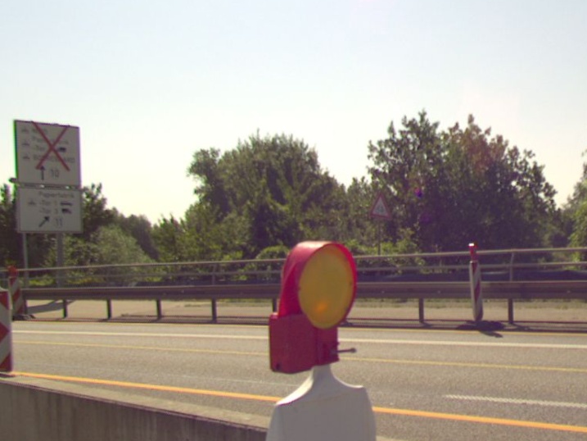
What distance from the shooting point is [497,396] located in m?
8.41

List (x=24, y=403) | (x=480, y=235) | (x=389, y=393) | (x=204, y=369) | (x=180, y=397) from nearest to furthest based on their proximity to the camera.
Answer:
1. (x=389, y=393)
2. (x=180, y=397)
3. (x=24, y=403)
4. (x=204, y=369)
5. (x=480, y=235)

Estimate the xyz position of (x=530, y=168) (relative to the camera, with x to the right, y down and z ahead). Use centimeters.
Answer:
(907, -198, 3047)

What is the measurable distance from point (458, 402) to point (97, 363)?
7.72m

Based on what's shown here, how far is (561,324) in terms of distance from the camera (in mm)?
15070

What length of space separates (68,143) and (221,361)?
814 inches

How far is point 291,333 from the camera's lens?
694 inches

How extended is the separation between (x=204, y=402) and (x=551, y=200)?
2380 cm

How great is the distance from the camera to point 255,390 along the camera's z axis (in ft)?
33.0

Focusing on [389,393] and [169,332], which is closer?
[389,393]

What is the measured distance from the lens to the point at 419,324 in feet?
56.2

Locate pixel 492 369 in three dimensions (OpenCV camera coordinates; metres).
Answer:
(2.61, 1.89, 10.38)

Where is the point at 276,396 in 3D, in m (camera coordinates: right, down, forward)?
(-0.17, 1.93, 9.32)

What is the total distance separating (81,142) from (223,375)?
985 inches

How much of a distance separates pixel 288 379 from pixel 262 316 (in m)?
10.9

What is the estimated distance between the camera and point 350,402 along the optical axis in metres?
8.78

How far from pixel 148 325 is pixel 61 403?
12098 mm

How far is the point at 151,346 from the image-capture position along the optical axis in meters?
16.8

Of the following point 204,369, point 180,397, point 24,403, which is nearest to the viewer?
point 180,397

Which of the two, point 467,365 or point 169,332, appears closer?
point 467,365

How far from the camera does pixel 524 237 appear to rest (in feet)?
87.3

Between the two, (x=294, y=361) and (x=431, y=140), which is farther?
(x=431, y=140)

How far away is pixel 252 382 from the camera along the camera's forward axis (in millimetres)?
10803
